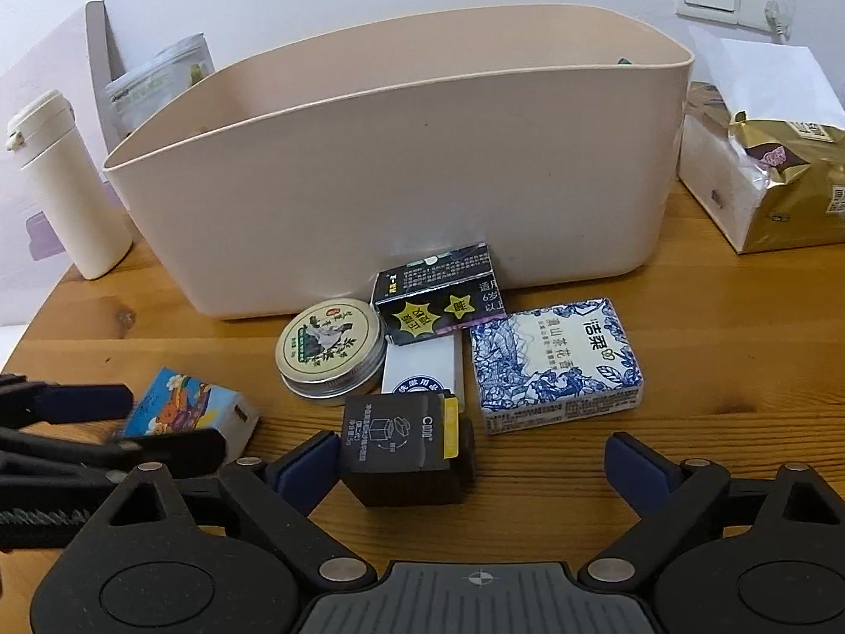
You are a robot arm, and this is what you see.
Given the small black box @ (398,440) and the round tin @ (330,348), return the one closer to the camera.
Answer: The small black box.
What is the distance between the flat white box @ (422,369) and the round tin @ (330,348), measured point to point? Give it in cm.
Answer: 4.2 cm.
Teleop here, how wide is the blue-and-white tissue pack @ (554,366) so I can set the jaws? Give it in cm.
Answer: 6.2 cm.
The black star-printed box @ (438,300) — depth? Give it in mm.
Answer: 180 mm.
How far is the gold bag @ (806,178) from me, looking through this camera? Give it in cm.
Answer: 19.3 cm.
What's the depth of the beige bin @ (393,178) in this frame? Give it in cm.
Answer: 16.2 cm.
